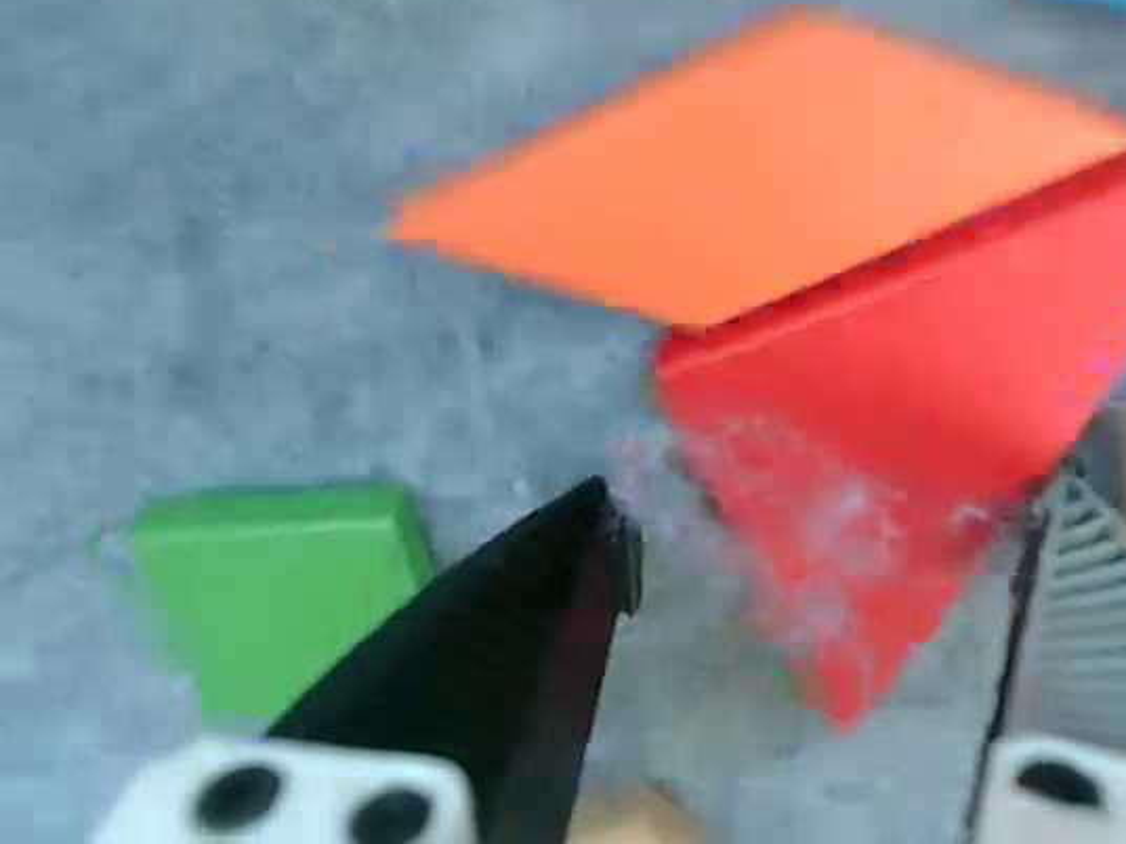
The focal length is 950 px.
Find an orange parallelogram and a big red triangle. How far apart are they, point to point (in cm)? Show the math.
Orange parallelogram: at (780, 164), depth ≈ 8.8 cm
Big red triangle: at (946, 391), depth ≈ 10.6 cm
Offset in the image plane ≈ 3.0 cm
Depth offset = 10.6 - 8.8 = 1.8 cm
Straight-line distance = √(offset in the image plane² + depth offset²) = √(3.0² + 1.8²) = 3.5 cm
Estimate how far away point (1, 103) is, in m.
0.093
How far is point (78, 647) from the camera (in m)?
0.133
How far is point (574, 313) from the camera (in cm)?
10.5
